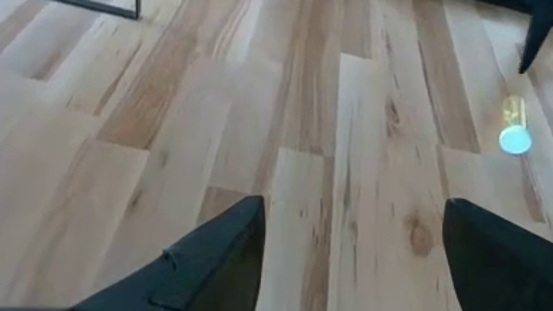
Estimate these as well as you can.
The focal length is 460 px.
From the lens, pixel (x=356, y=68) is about 44.1 cm away.
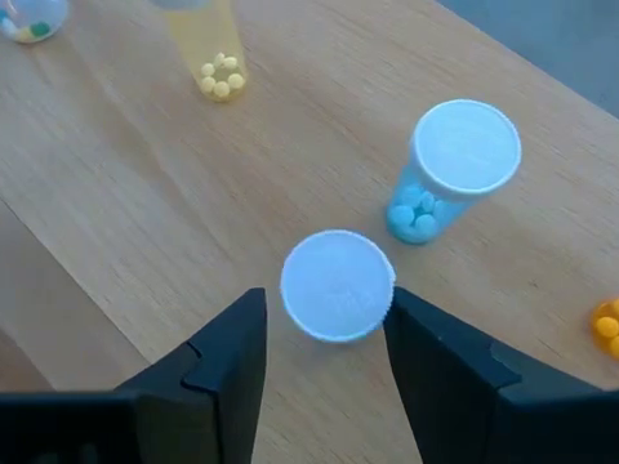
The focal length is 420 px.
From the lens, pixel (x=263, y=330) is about 9.0 cm away.
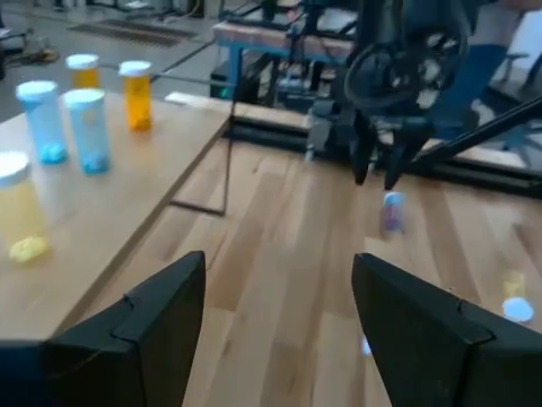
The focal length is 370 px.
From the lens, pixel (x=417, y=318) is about 7.6 cm away.
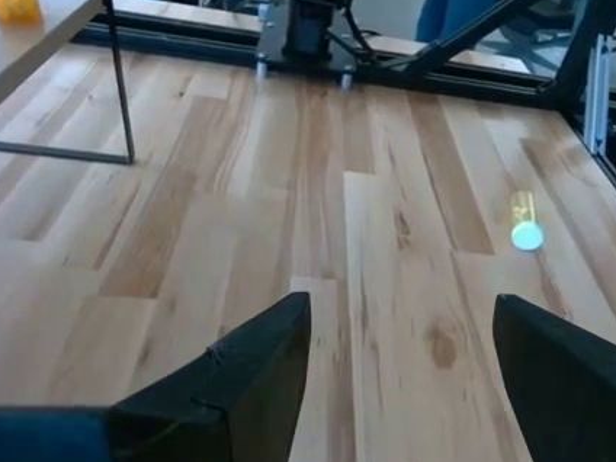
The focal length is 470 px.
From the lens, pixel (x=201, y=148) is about 47.1 cm away.
